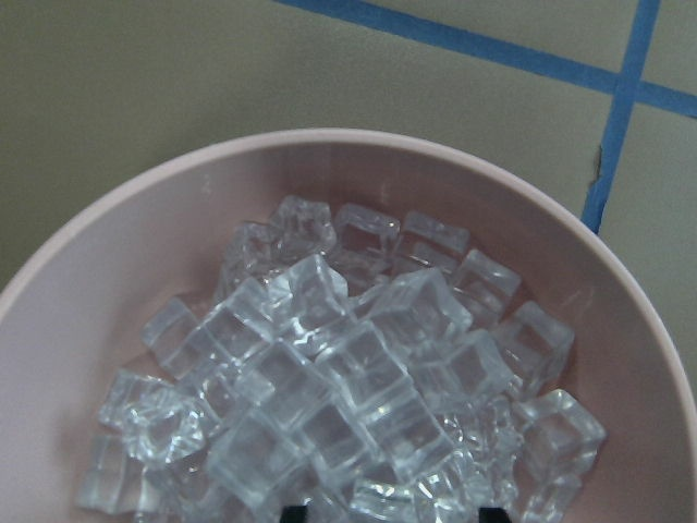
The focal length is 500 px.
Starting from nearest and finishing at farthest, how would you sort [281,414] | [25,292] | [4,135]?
1. [25,292]
2. [281,414]
3. [4,135]

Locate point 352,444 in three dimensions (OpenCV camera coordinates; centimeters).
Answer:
(0.1, 6.0, 16.4)

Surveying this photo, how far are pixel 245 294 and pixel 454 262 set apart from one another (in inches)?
2.84

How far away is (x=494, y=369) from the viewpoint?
171 mm

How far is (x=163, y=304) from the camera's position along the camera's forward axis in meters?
0.184

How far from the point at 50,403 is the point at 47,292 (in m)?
0.047

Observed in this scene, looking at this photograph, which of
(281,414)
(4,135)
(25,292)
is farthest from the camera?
(4,135)

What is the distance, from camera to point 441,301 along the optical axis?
170 millimetres

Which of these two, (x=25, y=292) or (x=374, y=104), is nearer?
(x=25, y=292)

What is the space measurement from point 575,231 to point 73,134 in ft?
0.665

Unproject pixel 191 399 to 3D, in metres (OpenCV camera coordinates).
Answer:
(-0.053, 0.047, 0.169)

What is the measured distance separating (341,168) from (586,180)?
13.9 cm

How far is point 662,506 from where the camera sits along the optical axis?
0.143m

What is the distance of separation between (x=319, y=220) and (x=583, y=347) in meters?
0.095

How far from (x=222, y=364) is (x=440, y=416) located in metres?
0.075

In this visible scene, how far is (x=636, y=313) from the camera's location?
5.28 inches

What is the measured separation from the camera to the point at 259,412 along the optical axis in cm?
16.6

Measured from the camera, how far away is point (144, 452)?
0.162 meters

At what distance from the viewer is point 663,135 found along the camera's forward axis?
0.229 meters

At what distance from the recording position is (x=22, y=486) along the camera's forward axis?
0.150 meters

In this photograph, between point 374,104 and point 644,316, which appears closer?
point 644,316

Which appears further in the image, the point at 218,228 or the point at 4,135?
the point at 4,135

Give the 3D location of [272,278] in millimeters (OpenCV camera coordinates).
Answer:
(-26, 6, 172)
